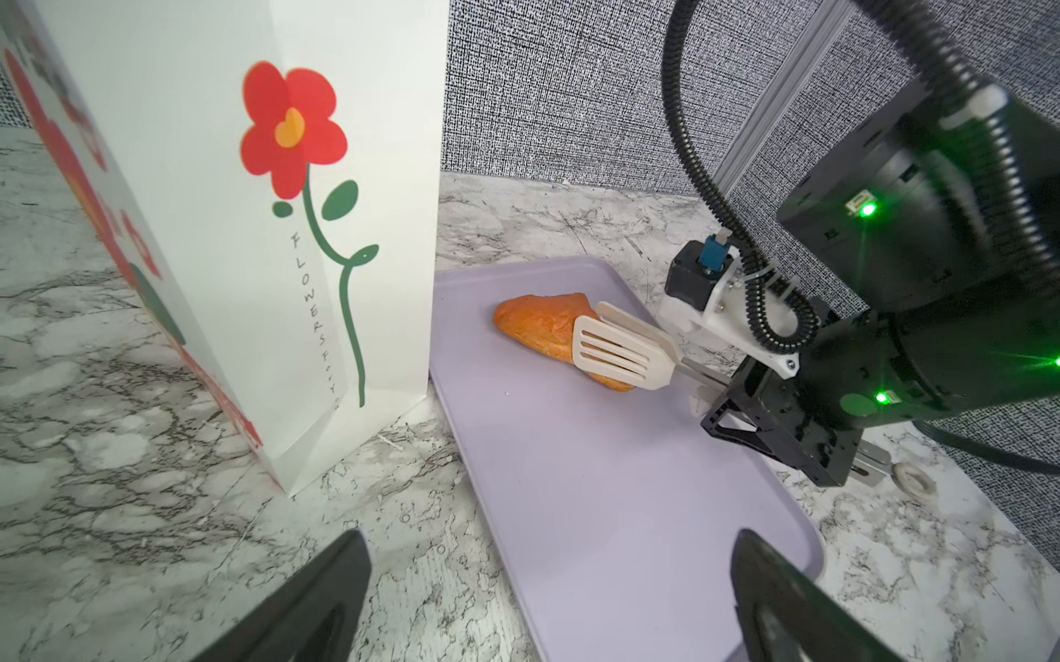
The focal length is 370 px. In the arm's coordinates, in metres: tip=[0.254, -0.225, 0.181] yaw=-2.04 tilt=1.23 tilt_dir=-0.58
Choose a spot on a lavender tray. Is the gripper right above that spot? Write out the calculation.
Lavender tray: pixel (620, 500)
Where the gripper would land: (449, 638)
Offset right in the image: about 0.123 m
Offset up in the image: about 0.087 m
Image right, in the arm's axes = (cos(yaw), sin(yaw)) = (cos(-2.04), sin(-2.04)) = (-0.452, -0.892)
Image up, in the arm's axes = (-sin(yaw), cos(yaw)) = (0.892, -0.452)
Move = offset right * image right + offset up * image up = 0.123 * (-0.452, -0.892) + 0.087 * (0.892, -0.452) = (0.022, -0.149) m
Goal = tip + move = (0.254, -0.225) + (0.022, -0.149) = (0.276, -0.374) m
Distance to move = sqrt(0.022^2 + (-0.149)^2) = 0.151 m
Lined up (within 0.02 m)? 0.151 >= 0.02, so no
